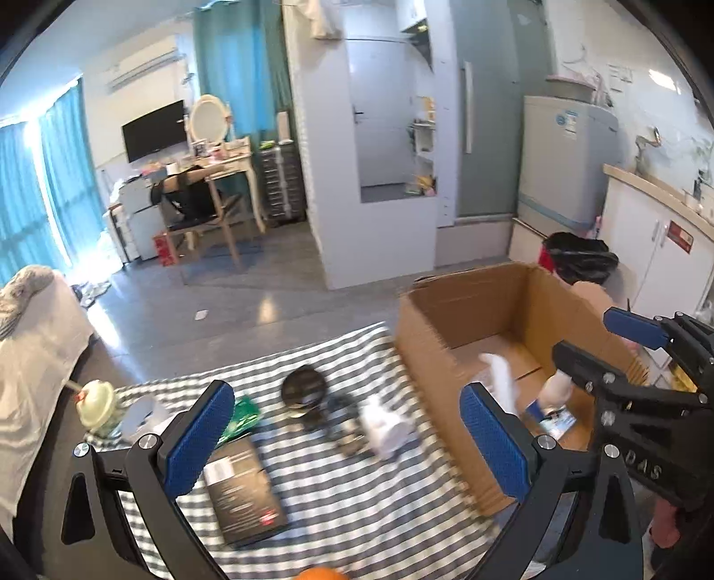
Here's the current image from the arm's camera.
> Compute the depth difference, the striped cloth at (357,500) minus pixel (526,438). (in millimeters)
170 mm
> Which is nearer to the camera, would you say: pixel (451,109) or the dark box at (246,491)?
the dark box at (246,491)
> If you stretched a string from the striped cloth at (357,500) straight to the dark box at (246,491), how long would it be? (in millimeters)
116 mm
> ok so pixel (508,248) and pixel (578,276), which one is further away from the camera in this shot
pixel (508,248)
> For this photo, is pixel (257,282) or pixel (201,438) closer to the camera?
pixel (201,438)
> what is distance of pixel (265,535) to the camera
(in millimeters)
187 mm
